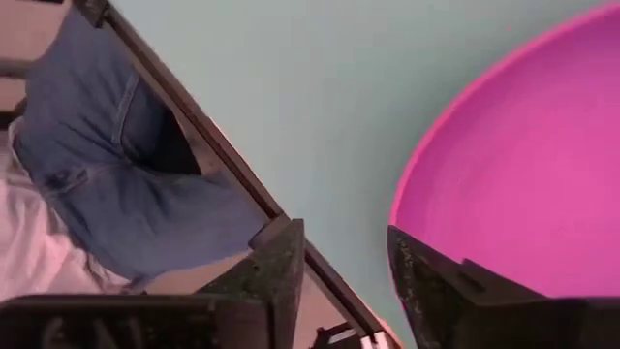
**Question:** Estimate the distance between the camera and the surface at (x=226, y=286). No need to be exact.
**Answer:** Roughly 6 cm from the viewpoint.

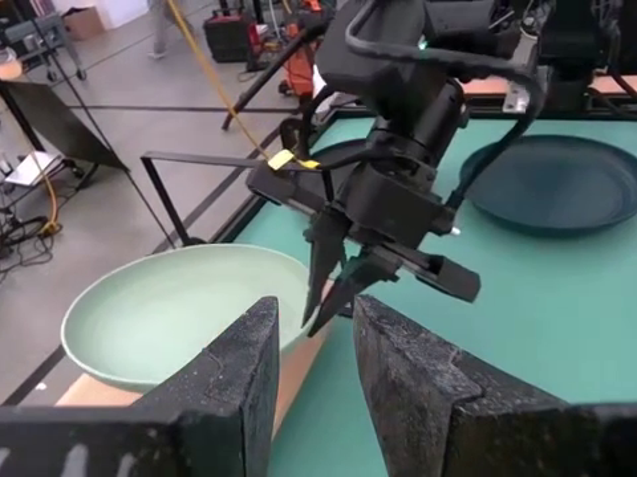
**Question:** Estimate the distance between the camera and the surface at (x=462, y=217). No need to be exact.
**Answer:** Roughly 54 cm from the viewpoint.

